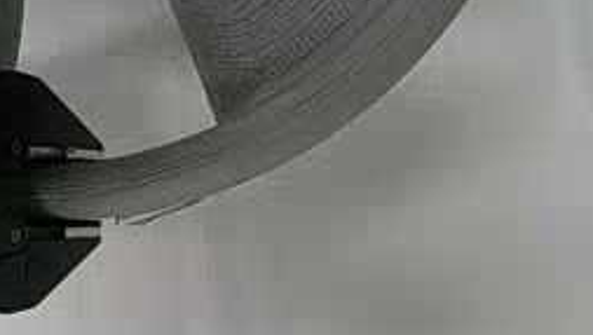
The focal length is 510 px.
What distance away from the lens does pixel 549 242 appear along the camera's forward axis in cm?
33.3

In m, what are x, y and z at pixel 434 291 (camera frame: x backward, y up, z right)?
(-0.306, -0.076, 0.085)

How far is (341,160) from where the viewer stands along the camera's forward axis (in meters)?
0.30

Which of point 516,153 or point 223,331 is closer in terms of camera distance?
point 223,331

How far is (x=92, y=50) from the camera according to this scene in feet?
0.93

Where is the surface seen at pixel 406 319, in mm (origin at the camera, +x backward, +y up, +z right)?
(-299, -92, 66)

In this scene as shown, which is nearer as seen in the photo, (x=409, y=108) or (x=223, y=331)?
(x=223, y=331)

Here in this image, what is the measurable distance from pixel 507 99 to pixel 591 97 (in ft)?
0.24

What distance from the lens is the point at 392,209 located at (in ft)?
1.01

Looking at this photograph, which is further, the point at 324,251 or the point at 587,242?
the point at 587,242

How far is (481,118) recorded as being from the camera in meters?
0.33

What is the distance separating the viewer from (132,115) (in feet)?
0.93

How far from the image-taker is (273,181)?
29.3 centimetres

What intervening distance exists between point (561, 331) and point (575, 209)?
83mm

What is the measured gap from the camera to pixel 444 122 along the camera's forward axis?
1.065 feet

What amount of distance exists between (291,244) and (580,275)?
20.3 centimetres

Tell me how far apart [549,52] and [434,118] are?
4.23 inches
